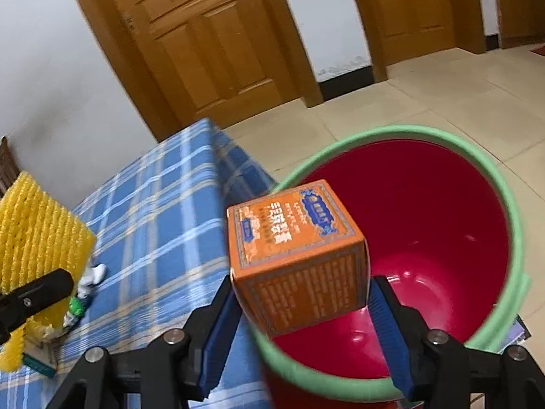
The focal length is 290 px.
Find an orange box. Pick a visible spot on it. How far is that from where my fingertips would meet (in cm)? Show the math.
Where the fingertips would meet: pixel (306, 288), depth ≈ 12.9 cm
Orange box: pixel (299, 254), depth ≈ 9.7 cm
Ahead = object depth − fingertip depth = 9.7 − 12.9 = -3.2 cm
Right of the fingertips ≈ -0.3 cm
Down from the fingertips ≈ -2.1 cm
Straight-line distance = √(ahead² + right² + down²) = √((-3.2)² + (-0.3)² + (-2.1)²) = 3.8 cm
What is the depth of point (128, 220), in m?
0.313
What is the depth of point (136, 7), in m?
1.144
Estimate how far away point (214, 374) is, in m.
0.072
